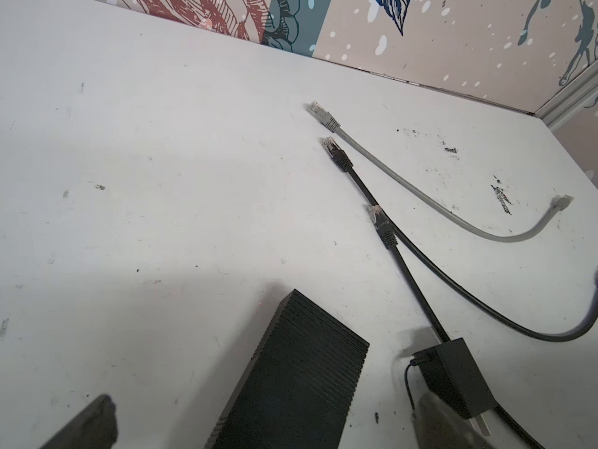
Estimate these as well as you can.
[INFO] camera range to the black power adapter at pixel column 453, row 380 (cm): 24.0
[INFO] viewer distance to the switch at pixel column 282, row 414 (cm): 17.7
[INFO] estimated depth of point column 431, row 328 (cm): 29.2
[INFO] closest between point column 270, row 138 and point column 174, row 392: point column 174, row 392
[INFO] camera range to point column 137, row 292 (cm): 20.0
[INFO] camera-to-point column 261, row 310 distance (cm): 23.2
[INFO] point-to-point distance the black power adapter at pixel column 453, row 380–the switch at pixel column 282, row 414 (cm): 13.8
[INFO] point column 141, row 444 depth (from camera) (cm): 16.1
